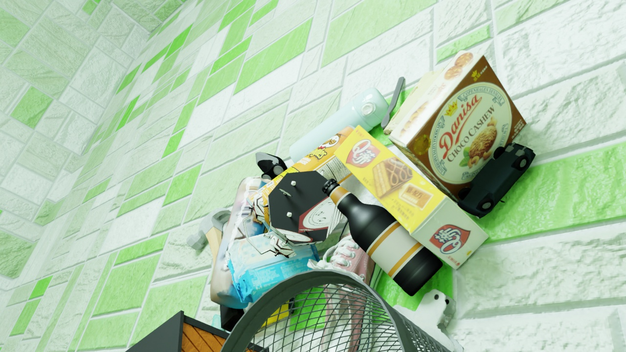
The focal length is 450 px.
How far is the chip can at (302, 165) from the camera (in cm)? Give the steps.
Edges: (248, 203), (353, 129)
Physical size across the view ≈ 21.6 cm
Size in pixels = √((353 − 248)² + (203 − 129)²) = 128 px
Depth = focal length × physical size ÷ size in pixels = 450 × 21.6 ÷ 128 = 75.9 cm
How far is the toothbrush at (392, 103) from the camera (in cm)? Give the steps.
Edges: (404, 77), (383, 129)
Physical size across the view ≈ 9.9 cm
Size in pixels = √((404 − 383)² + (129 − 77)²) = 56 px
Depth = focal length × physical size ÷ size in pixels = 450 × 9.9 ÷ 56 = 79.6 cm
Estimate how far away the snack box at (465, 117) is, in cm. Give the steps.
Edges: (499, 80), (419, 169)
Physical size across the view ≈ 15.5 cm
Size in pixels = √((499 − 419)² + (169 − 80)²) = 120 px
Depth = focal length × physical size ÷ size in pixels = 450 × 15.5 ÷ 120 = 58.1 cm
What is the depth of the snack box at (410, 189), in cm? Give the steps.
Edges: (343, 142), (473, 253)
Physical size across the view ≈ 23.7 cm
Size in pixels = √((473 − 343)² + (253 − 142)²) = 171 px
Depth = focal length × physical size ÷ size in pixels = 450 × 23.7 ÷ 171 = 62.4 cm
